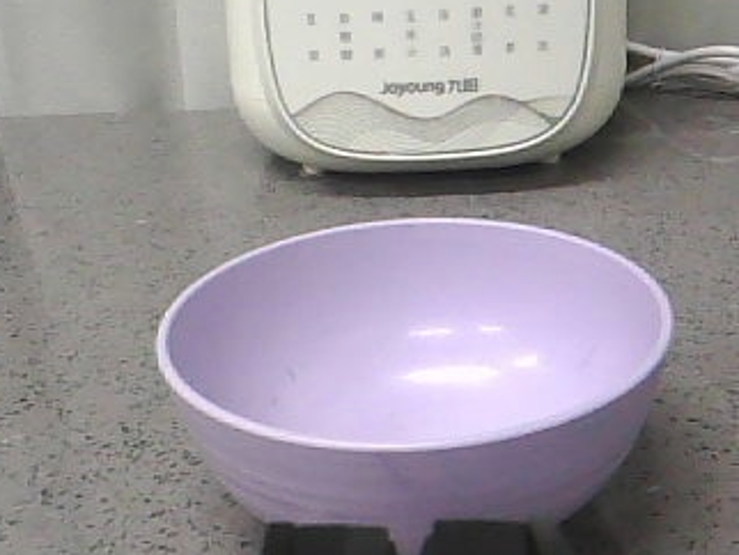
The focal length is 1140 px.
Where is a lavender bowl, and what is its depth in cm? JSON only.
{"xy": [400, 374], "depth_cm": 34.8}
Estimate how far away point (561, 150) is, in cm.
56.0
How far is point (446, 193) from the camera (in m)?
0.56
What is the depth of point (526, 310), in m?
0.35
